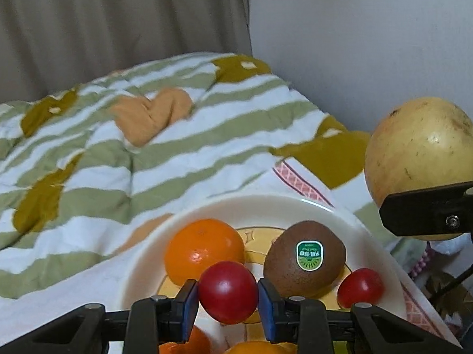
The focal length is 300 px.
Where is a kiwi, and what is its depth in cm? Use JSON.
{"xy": [304, 260], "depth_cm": 19.4}
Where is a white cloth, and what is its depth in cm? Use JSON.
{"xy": [38, 312], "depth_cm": 23.2}
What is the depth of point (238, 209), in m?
0.252
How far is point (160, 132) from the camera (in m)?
0.703
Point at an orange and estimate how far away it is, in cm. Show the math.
Location: (203, 249)
Edges: (164, 262), (239, 234)
Size in the image = √((239 − 164)² + (262 − 234)²) = 80 px
Real size ≈ 5.7 cm
Depth = focal length × real size / size in the image = 300 × 5.7 / 80 = 21.4 cm
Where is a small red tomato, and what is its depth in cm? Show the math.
Location: (228, 292)
Edges: (228, 260), (228, 324)
Size in the image = 324 − 260 = 64 px
Real size ≈ 3.1 cm
Depth = focal length × real size / size in the image = 300 × 3.1 / 64 = 14.5 cm
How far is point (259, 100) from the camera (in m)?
0.728
